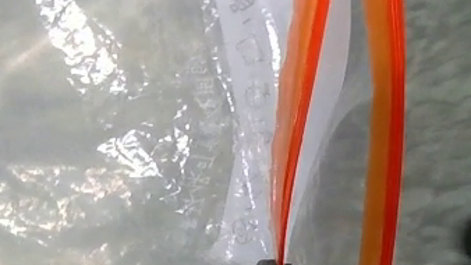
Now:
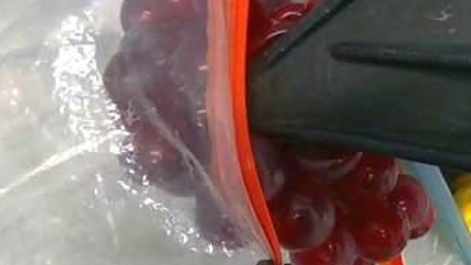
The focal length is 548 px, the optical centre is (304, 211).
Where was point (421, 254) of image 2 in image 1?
out of view
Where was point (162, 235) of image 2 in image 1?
out of view
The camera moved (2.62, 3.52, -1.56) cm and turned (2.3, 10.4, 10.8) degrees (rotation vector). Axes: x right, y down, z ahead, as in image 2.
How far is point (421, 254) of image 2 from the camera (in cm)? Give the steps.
In image 1: out of view, so can't triangulate
Depth ≈ 35.1 cm
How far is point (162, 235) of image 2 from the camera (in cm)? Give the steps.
In image 1: out of view, so can't triangulate
Depth ≈ 29.1 cm
